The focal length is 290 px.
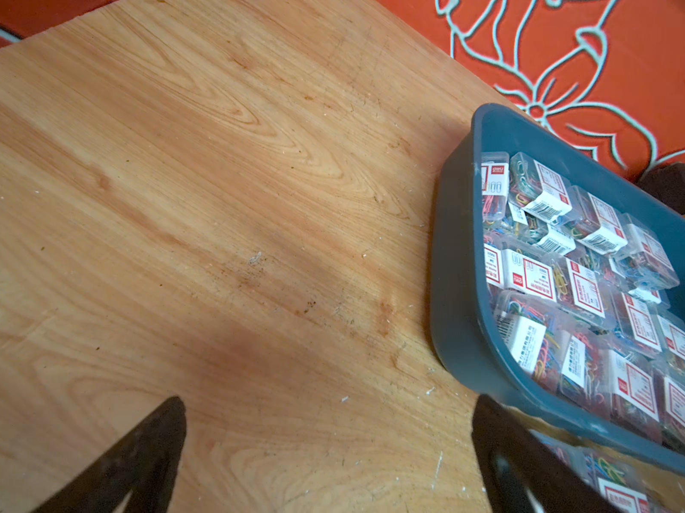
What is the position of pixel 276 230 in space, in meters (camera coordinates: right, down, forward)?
(-0.050, -0.019, 0.214)

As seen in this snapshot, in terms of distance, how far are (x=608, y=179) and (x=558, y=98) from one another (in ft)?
0.752

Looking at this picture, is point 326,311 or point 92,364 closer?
point 92,364

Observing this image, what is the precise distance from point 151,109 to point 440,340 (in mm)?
269

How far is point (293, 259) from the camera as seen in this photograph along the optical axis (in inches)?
8.29

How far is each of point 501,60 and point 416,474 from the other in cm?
53.6

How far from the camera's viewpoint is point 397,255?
0.823 feet

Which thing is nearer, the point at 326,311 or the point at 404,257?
the point at 326,311

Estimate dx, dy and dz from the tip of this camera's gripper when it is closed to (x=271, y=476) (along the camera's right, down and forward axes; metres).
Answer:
(-0.034, 0.063, 0.059)

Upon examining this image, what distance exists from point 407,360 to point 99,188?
0.773 feet

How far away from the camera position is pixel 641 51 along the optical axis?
0.405 meters

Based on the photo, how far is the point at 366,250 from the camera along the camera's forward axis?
24.0 cm

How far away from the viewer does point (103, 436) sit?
0.135m

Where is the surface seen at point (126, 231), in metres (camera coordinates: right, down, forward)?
(-0.135, -0.015, 0.173)

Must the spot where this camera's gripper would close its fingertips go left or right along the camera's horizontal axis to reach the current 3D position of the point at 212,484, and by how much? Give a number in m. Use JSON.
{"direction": "left", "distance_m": 0.061}

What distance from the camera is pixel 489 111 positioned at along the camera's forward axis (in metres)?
0.265

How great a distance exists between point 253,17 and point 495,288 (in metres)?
0.353

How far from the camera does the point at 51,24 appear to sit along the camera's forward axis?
0.744 feet

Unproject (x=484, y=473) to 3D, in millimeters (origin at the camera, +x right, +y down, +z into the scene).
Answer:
(43, 62, 92)

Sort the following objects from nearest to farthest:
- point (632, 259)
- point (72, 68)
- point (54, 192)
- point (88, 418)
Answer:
point (88, 418), point (54, 192), point (72, 68), point (632, 259)

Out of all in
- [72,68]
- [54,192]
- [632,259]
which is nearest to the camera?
[54,192]

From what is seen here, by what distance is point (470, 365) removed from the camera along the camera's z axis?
18.4 centimetres

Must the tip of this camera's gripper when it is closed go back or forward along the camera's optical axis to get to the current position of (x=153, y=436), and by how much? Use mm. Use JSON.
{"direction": "back", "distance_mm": 19}

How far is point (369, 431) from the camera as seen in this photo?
0.185 meters

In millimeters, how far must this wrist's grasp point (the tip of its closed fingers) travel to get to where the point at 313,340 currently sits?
98

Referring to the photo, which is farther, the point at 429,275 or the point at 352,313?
the point at 429,275

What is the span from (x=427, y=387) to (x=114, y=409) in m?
0.190
